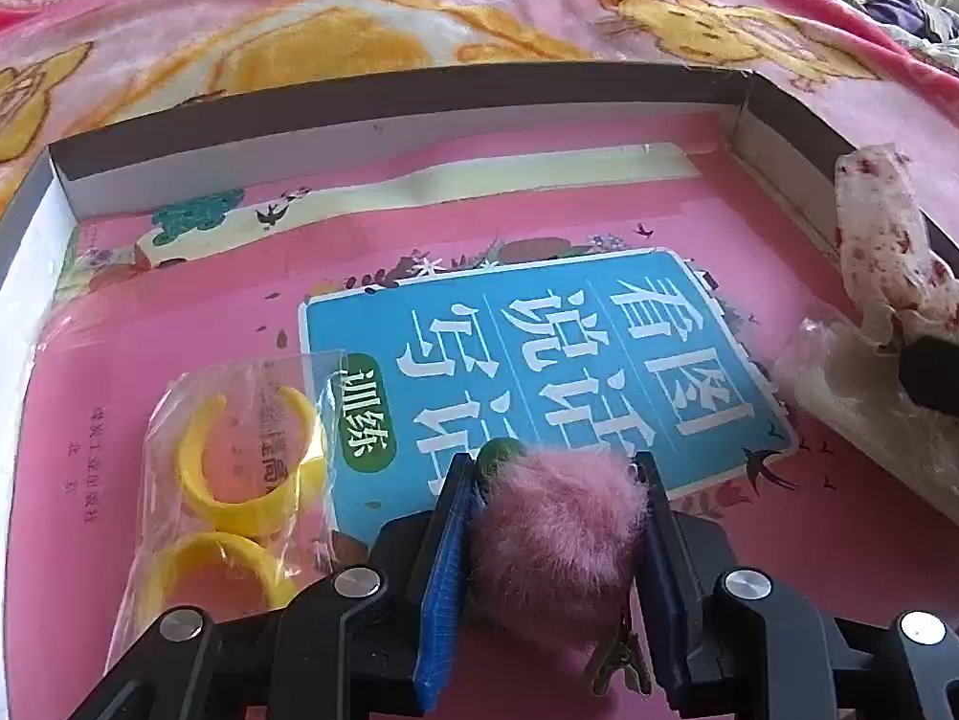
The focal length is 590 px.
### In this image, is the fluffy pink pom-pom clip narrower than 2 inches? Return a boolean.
true

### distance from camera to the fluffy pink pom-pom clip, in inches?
3.6

